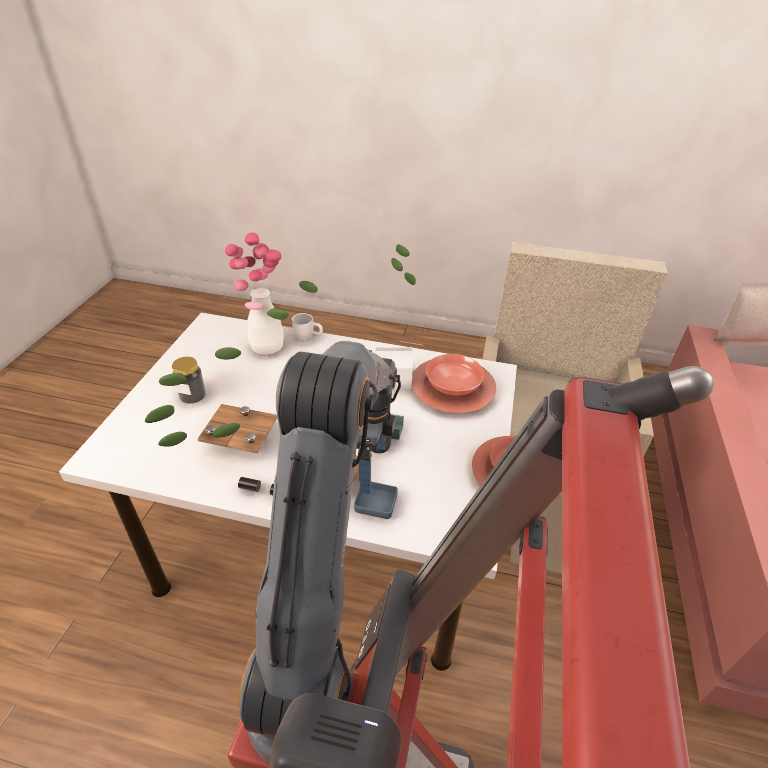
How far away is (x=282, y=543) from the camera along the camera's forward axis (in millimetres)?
687

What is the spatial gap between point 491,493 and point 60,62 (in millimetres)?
3356

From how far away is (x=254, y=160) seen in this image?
116.91 inches

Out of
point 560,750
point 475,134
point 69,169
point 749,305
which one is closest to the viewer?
point 560,750

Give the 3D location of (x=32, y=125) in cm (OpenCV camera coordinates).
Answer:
(-181.1, -133.2, 287.9)

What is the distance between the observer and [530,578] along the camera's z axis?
654 mm

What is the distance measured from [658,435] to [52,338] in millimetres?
3247

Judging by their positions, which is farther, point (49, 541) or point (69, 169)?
point (69, 169)

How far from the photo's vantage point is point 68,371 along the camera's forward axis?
9.725ft

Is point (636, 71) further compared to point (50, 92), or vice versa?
point (50, 92)

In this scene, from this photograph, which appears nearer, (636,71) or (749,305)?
(749,305)

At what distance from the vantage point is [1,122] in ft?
8.874

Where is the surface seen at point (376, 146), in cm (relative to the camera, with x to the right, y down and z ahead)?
(-3.7, -117.8, 277.1)

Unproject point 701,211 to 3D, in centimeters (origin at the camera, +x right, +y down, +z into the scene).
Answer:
(148.1, -80.5, 260.6)

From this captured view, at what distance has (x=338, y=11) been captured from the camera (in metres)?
2.441

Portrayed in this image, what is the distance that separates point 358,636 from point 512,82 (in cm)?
235.3

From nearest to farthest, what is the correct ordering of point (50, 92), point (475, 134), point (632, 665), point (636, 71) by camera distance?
1. point (632, 665)
2. point (636, 71)
3. point (475, 134)
4. point (50, 92)

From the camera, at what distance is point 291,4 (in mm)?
2467

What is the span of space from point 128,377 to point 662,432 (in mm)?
2650

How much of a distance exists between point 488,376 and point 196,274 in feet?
7.787

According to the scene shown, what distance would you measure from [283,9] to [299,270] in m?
1.309

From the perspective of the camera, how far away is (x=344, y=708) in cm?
50.3

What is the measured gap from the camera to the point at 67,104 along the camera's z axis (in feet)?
9.908
